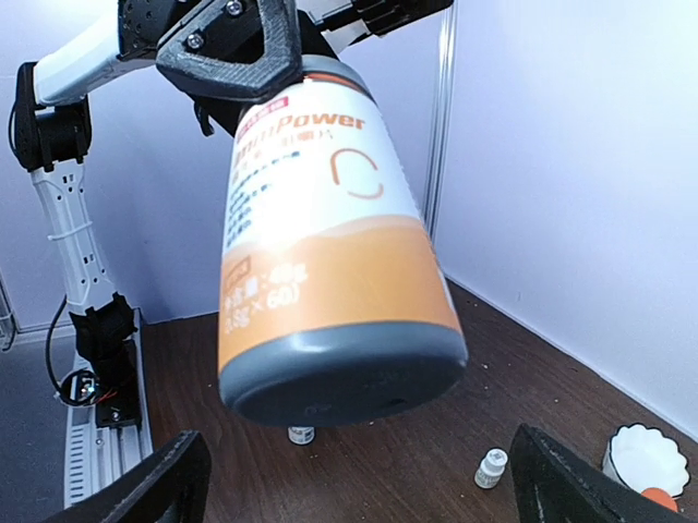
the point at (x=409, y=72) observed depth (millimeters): 784
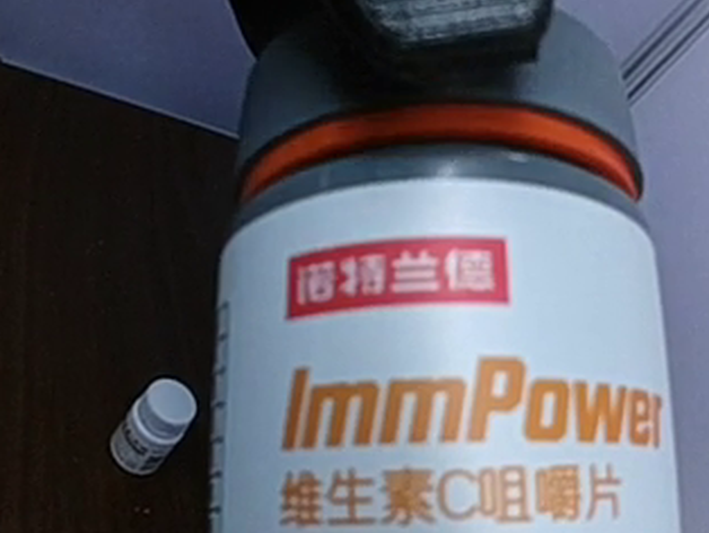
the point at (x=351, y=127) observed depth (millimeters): 74
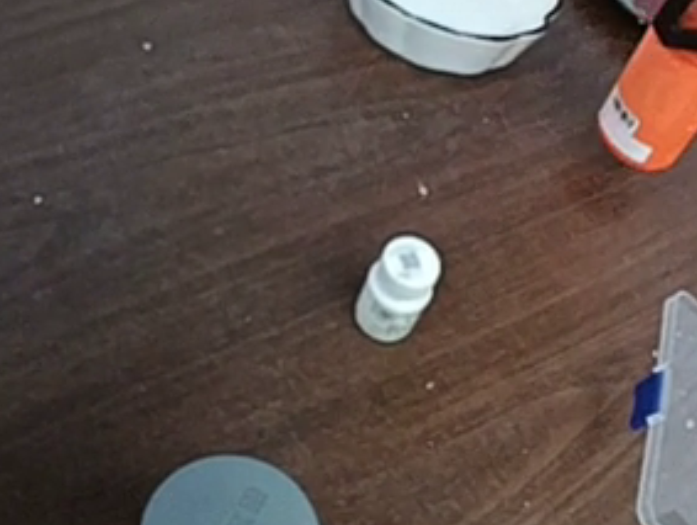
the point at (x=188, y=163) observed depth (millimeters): 421
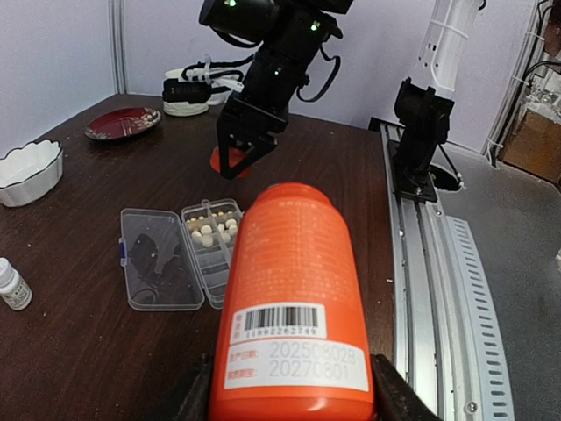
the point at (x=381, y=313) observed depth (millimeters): 261
